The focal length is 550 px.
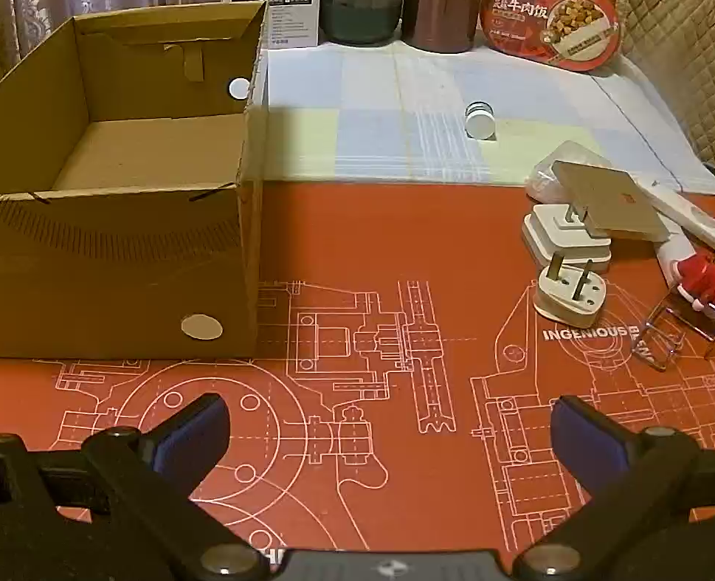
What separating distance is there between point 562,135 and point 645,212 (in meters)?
0.183

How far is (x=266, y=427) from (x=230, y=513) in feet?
0.189

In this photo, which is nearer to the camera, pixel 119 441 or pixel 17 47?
pixel 119 441

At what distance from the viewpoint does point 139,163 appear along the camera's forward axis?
0.499 metres

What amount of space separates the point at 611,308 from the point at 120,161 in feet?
1.520

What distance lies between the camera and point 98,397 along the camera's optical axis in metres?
0.313

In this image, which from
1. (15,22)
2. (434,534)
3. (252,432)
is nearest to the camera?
(434,534)

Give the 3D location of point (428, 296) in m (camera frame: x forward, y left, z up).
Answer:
(0.393, -0.051, -0.004)

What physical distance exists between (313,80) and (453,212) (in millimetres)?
296

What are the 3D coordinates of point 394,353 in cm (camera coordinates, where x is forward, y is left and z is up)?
(35.3, -2.3, -4.0)

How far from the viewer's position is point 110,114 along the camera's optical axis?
54.8cm

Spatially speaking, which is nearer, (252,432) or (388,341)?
(252,432)

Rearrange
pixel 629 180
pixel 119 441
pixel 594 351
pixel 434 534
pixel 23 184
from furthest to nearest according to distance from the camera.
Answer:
pixel 629 180 → pixel 23 184 → pixel 594 351 → pixel 434 534 → pixel 119 441

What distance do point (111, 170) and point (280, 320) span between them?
0.851 feet

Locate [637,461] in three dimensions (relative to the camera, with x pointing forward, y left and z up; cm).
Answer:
(8.7, -5.0, -3.1)

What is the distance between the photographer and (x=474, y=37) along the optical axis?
792mm

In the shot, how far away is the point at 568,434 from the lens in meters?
0.120

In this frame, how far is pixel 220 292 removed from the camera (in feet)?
0.986

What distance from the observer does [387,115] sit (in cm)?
58.4

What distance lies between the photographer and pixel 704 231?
441 mm

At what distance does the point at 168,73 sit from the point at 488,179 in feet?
1.135

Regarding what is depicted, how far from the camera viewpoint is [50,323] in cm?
30.4

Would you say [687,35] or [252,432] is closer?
[252,432]
